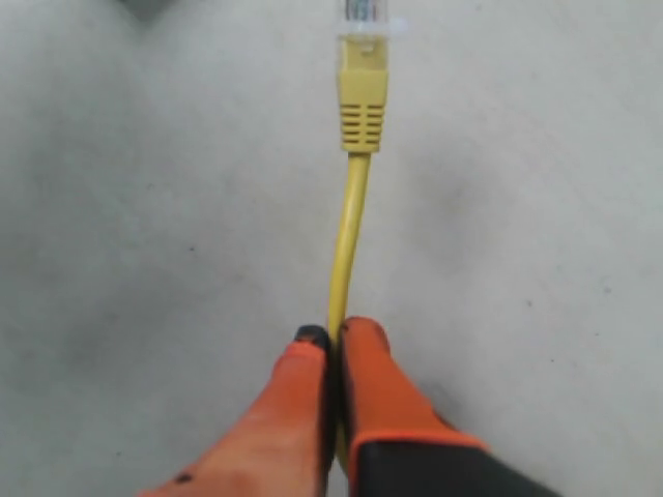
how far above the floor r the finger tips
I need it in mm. 44
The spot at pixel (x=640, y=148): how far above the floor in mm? 0
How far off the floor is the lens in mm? 166
